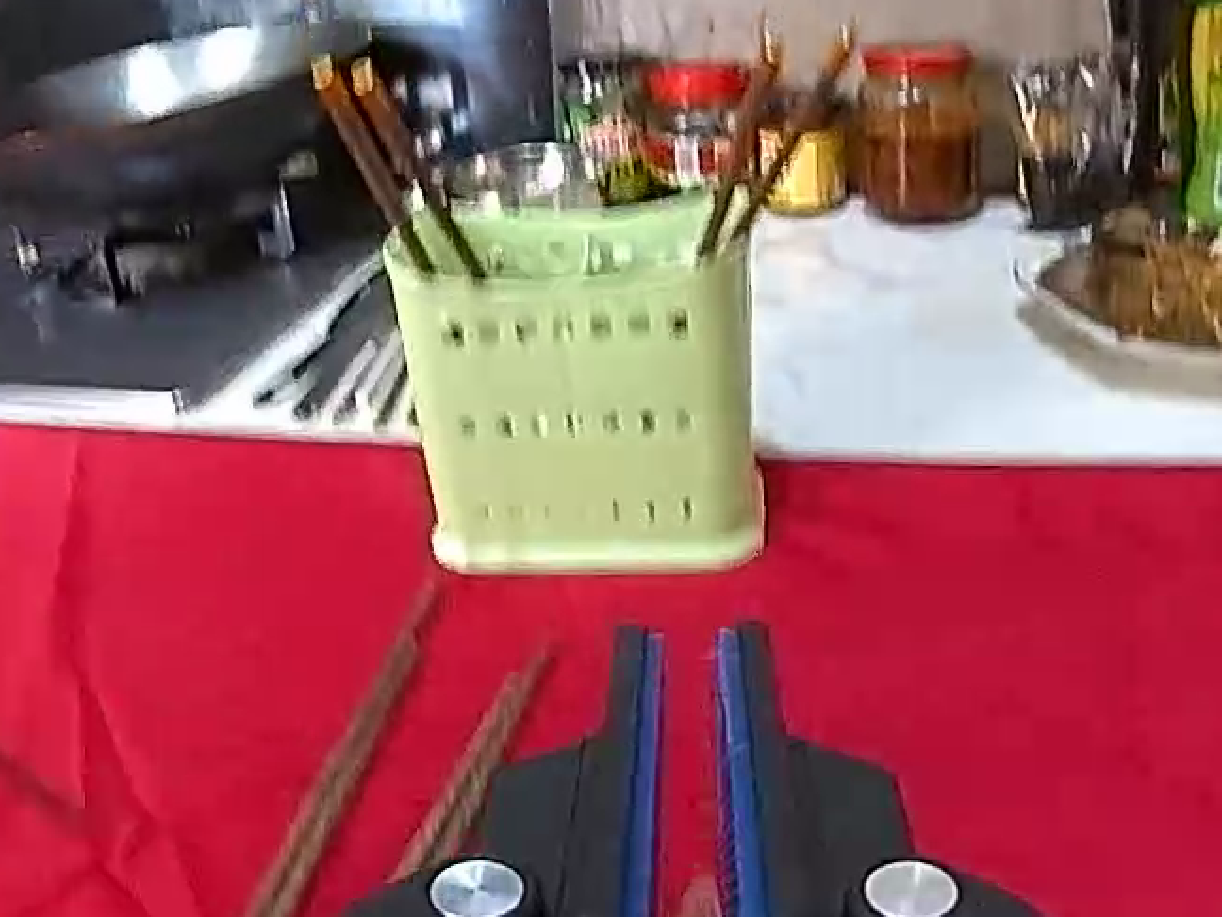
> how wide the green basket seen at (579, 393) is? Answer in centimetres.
13.3 cm.
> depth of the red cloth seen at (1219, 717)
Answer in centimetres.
36.7 cm.
